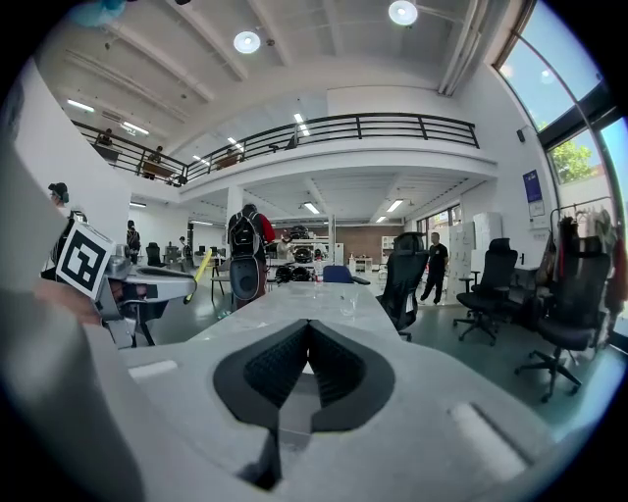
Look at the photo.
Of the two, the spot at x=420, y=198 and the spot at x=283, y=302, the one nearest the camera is the spot at x=283, y=302.
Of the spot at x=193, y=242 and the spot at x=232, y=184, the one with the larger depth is the spot at x=193, y=242.
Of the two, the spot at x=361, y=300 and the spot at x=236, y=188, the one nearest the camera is the spot at x=361, y=300.
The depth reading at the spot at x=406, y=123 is 2.0 meters.
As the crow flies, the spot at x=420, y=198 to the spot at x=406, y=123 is 2.3 meters.
